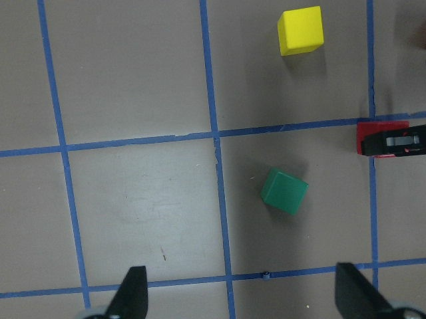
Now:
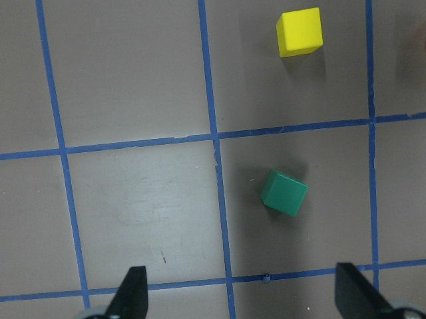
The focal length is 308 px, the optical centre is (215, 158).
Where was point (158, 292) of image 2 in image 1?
[158, 290]
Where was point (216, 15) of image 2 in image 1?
[217, 13]
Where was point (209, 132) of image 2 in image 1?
[209, 130]
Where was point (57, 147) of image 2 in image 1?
[58, 144]
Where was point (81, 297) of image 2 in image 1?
[81, 294]
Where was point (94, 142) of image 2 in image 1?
[95, 139]
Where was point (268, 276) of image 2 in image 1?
[268, 274]
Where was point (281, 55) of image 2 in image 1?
[282, 53]
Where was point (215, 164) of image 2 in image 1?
[216, 162]
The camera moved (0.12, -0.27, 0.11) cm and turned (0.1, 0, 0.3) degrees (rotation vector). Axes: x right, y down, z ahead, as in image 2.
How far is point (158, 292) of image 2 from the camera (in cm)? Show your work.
Same point in image 1: (158, 290)
Lens distortion: small
Corrected for the turn = (158, 290) rotated by (-0.1, 0, -0.3) degrees = (159, 291)
Parallax in x = 159 - 158 = 1 px, too small to triangulate
Depth ~ 51.5 cm
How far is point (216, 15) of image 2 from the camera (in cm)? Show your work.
Same point in image 1: (217, 13)
Lens distortion: small
Corrected for the turn = (217, 13) rotated by (-0.1, 0, -0.3) degrees = (216, 14)
Parallax in y = 14 - 15 = -1 px, too small to triangulate
Depth ~ 45.6 cm
